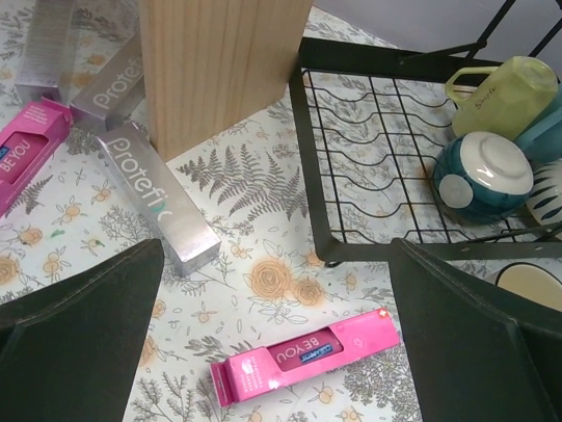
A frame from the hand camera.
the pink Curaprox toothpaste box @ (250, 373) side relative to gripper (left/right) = Left.
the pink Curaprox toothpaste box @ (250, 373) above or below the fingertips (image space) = Below.
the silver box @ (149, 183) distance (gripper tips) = 28.7 cm.
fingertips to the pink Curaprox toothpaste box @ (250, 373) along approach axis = 2.3 cm.
